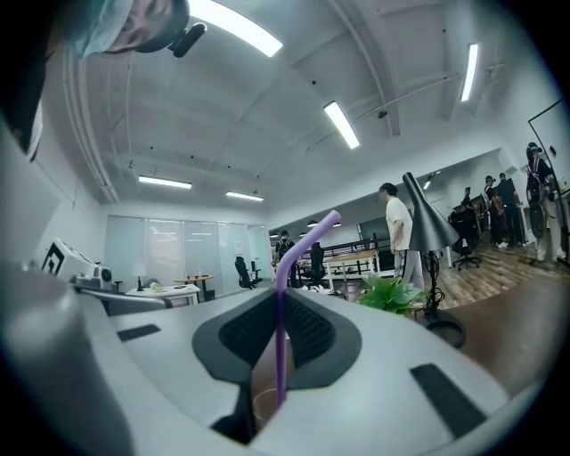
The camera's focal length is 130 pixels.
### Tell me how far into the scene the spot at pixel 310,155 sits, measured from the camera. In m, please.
3.66 m

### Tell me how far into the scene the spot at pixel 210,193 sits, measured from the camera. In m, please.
4.32 m

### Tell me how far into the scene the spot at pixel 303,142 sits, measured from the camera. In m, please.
3.17 m

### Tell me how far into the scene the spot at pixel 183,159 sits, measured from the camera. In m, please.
2.82 m

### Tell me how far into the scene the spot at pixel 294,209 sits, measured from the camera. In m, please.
4.84 m

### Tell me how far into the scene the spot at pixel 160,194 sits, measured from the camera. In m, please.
3.17 m

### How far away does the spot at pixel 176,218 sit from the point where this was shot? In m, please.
3.36 m

